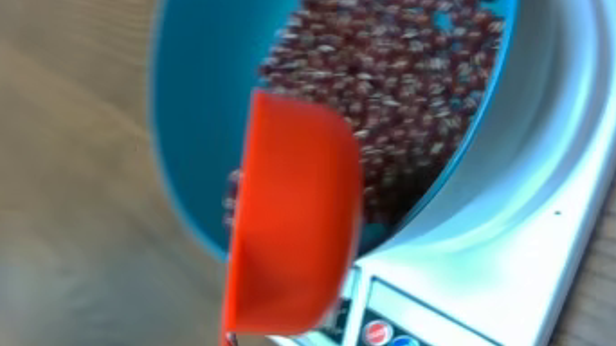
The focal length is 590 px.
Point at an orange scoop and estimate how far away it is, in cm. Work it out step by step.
Pixel: (299, 186)
Edge pixels: (232, 240), (352, 257)
Apparent size = sqrt((352 - 232)**2 + (257 - 240)**2) = 121 px
Real size ~ 2.8 cm
Depth = focal length * real size / apparent size = 590 * 2.8 / 121 = 13.7 cm
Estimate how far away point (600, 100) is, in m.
0.192
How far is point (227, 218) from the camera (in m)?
0.234
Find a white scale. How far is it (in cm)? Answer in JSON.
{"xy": [452, 301], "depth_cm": 23.0}
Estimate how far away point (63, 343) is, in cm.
52.8
